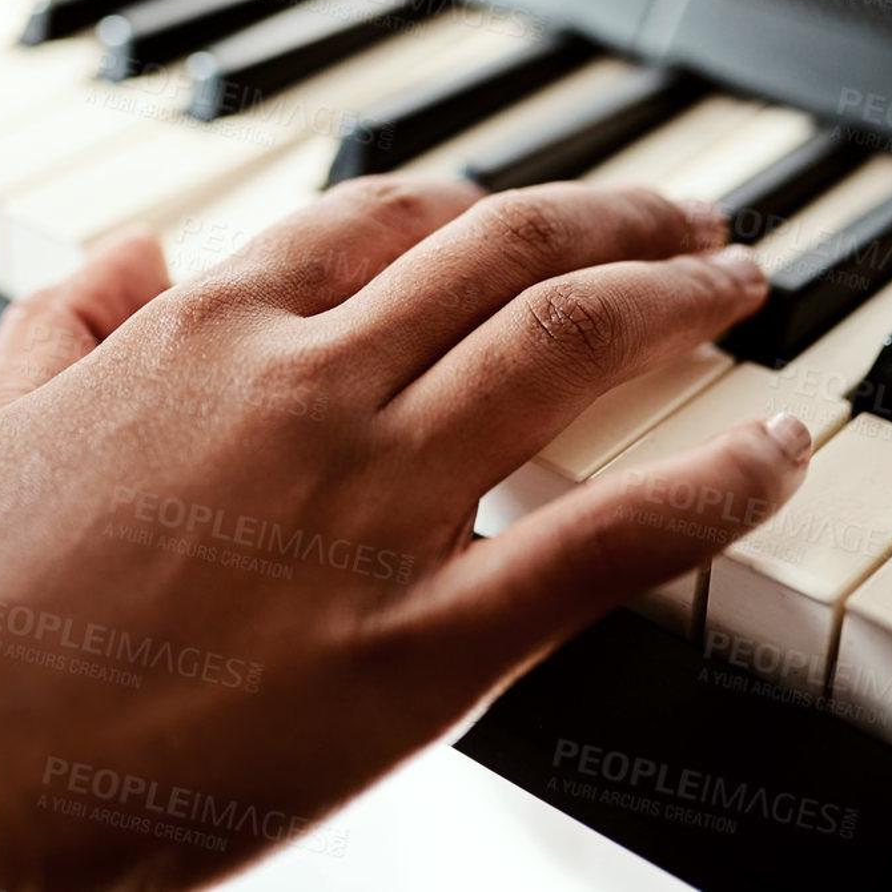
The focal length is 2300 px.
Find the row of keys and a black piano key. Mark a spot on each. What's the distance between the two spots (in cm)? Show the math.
Row of keys: at (336, 76), depth ≈ 55.1 cm
Black piano key: at (451, 107), depth ≈ 52.4 cm
Offset in the image plane ≈ 2.6 cm
Depth offset = 55.1 - 52.4 = 2.7 cm
Total distance = sqrt(offset in the image plane^2 + depth offset^2) = sqrt(2.6^2 + 2.7^2) = 3.7 cm
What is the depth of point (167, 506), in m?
0.409
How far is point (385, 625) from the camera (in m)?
0.402
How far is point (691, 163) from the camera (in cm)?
51.8
